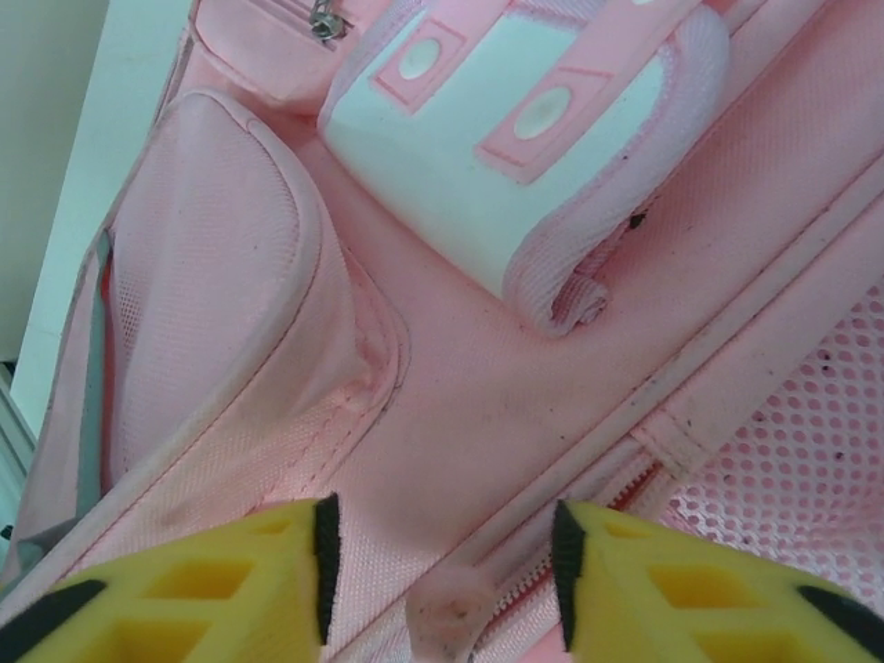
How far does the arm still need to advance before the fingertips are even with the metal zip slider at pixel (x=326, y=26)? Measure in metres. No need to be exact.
About 0.15 metres, forward only.
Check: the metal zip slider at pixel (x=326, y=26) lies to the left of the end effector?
Yes.
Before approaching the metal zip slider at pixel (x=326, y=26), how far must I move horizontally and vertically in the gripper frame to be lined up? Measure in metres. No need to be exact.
Go 0.04 metres left and 0.08 metres up.
